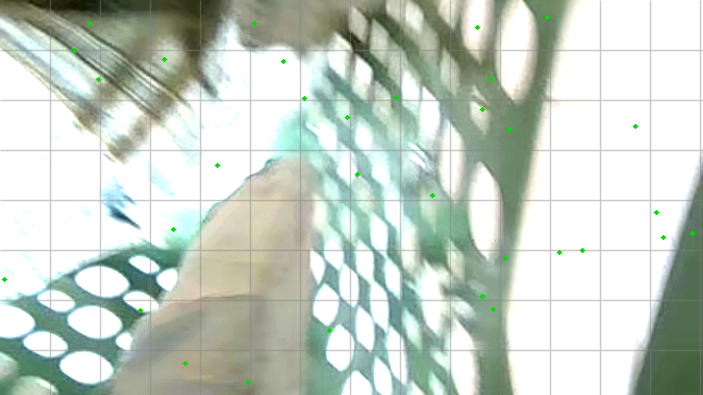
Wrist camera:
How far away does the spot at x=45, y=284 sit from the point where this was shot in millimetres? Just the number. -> 382
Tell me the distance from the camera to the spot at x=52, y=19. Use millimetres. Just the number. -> 278
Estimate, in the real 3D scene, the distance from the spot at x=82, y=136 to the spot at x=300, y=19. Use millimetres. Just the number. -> 89
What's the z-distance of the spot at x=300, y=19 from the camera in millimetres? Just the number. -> 286
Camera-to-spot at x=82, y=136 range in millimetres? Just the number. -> 311
